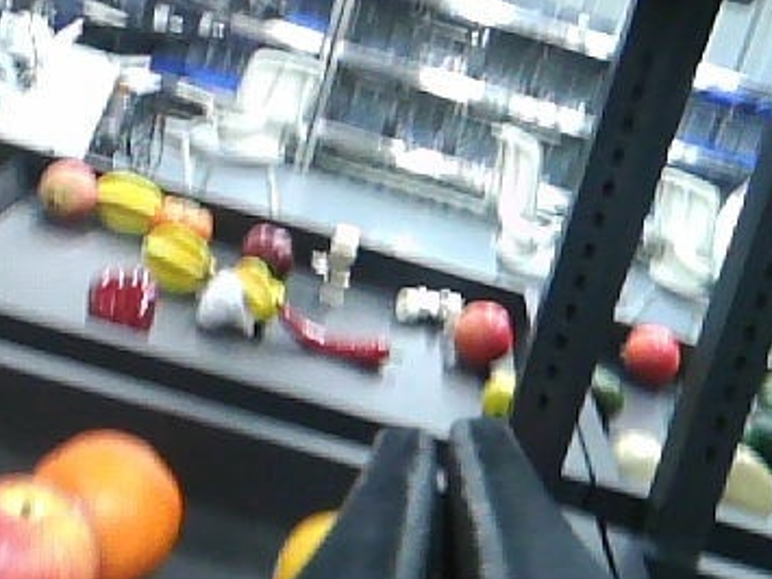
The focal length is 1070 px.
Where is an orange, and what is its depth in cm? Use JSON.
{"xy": [109, 501], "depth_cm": 64.8}
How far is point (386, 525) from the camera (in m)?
0.09
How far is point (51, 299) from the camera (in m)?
1.19
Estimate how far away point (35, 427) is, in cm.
81.7
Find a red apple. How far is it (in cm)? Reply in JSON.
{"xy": [3, 573], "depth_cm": 54.6}
